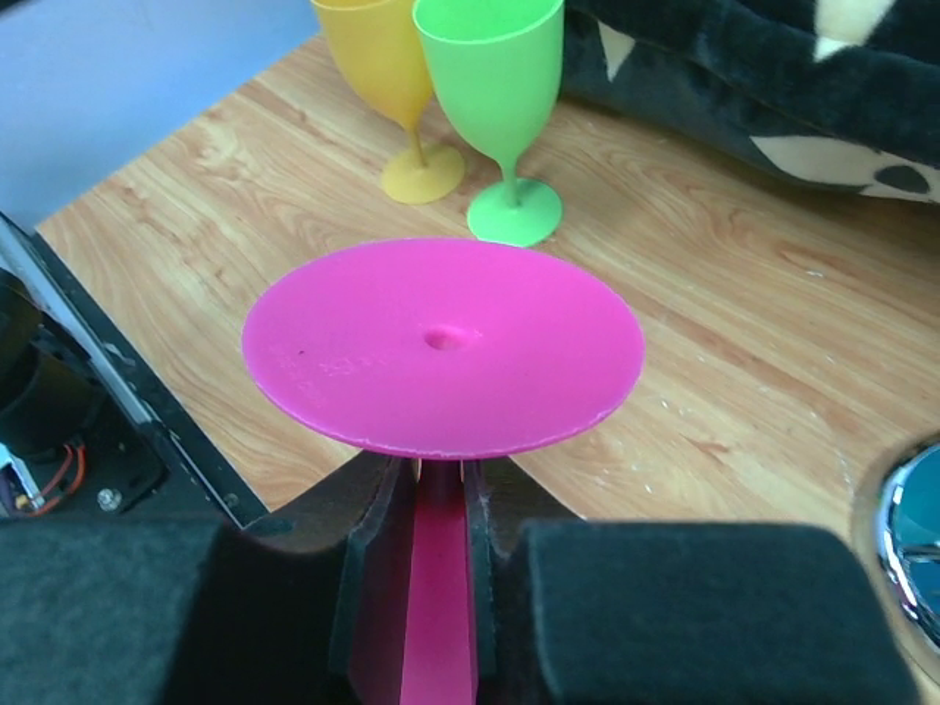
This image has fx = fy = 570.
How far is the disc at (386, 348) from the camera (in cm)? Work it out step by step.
Physical span ≈ 7.2 cm
Edge pixels: (243, 348), (644, 348)
Apparent span = 644 − 243 = 401 px
Depth = focal length × physical span / apparent span = 570 × 7.2 / 401 = 10.2 cm
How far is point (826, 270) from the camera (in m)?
0.379
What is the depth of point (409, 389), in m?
0.095
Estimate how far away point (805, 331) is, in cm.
35.9
